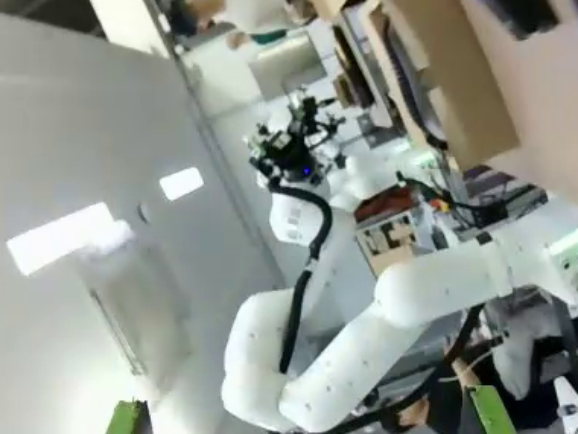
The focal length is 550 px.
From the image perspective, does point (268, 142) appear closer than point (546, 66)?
No

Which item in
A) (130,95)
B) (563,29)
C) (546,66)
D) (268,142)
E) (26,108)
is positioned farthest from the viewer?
(130,95)

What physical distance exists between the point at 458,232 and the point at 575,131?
7.066ft

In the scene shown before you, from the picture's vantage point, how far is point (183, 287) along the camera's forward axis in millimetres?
3898

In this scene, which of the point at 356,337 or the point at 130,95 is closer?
the point at 356,337

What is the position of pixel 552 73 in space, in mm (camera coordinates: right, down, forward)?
(229, -128, 435)

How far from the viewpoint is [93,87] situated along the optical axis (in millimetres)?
4001

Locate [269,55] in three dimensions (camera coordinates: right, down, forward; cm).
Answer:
(-21.1, -186.8, 621.5)

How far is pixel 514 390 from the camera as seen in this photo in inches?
107.64

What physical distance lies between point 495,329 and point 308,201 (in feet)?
5.927

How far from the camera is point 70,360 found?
240.6 cm

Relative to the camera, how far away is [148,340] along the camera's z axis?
313.1 cm

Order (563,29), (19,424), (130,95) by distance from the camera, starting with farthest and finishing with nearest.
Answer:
(130,95) > (19,424) > (563,29)

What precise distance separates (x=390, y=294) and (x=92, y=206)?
273.5 cm

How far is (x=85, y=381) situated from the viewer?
2.434m

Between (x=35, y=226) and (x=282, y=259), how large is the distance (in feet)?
13.153

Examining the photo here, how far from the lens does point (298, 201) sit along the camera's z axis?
1.124 metres

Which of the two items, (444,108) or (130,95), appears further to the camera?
(130,95)

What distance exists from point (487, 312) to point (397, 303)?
184.0 centimetres

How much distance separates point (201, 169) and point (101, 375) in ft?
10.575

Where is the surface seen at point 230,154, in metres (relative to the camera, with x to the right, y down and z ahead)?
(-0.679, -0.733, 6.409)

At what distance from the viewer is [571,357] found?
7.352ft

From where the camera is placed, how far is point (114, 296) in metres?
3.015
